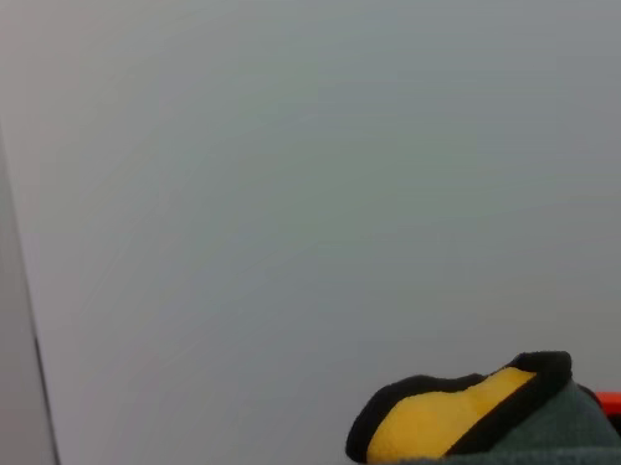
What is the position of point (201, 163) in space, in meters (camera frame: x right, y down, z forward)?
(-0.056, -0.036, 0.386)

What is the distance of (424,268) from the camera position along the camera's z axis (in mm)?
382

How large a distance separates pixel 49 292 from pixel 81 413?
0.071 meters

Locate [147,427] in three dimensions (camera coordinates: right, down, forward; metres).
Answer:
(-0.090, 0.107, 0.420)

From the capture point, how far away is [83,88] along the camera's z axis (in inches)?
15.21

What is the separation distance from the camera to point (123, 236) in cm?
40.0

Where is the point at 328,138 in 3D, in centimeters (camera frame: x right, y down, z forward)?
(0.9, -4.7, 37.5)

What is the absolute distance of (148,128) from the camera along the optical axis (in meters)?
0.386

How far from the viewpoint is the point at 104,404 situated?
0.421m

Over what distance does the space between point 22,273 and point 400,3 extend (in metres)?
0.244

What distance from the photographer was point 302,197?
38.3cm

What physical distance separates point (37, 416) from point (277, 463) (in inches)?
5.36

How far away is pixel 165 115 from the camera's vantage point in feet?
1.259

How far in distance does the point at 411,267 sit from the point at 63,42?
0.687ft

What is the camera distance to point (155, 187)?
1.287ft

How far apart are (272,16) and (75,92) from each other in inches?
4.29

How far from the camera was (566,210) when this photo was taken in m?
0.368

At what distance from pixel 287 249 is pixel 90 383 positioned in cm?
13.5
